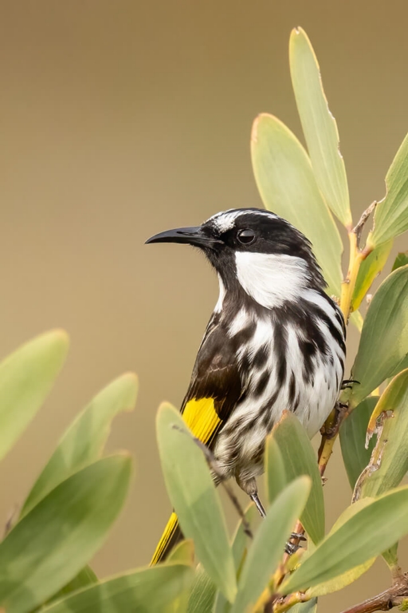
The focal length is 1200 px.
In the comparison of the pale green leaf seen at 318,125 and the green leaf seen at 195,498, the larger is the pale green leaf.
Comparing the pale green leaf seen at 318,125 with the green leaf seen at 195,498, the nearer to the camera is the green leaf.
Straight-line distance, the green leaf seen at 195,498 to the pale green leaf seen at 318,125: 0.209 meters.
